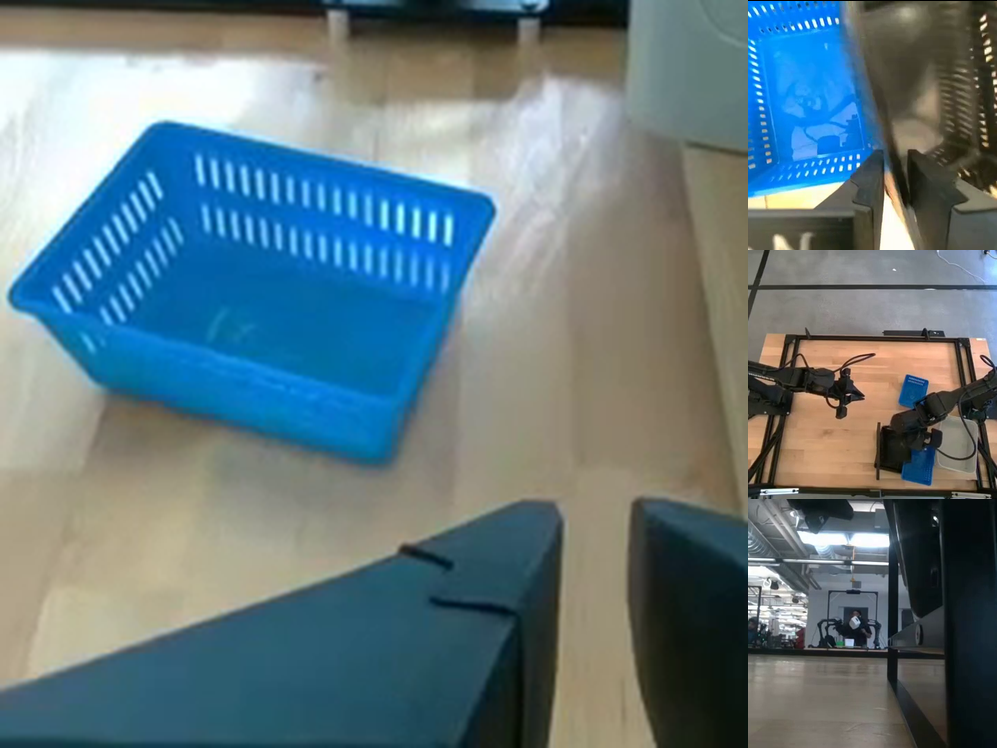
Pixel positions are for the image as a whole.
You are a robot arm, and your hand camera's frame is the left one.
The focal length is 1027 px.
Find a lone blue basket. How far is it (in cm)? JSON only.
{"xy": [257, 297], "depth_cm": 46.6}
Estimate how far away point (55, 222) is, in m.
0.505
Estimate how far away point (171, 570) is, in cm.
37.9
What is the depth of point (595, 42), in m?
0.648
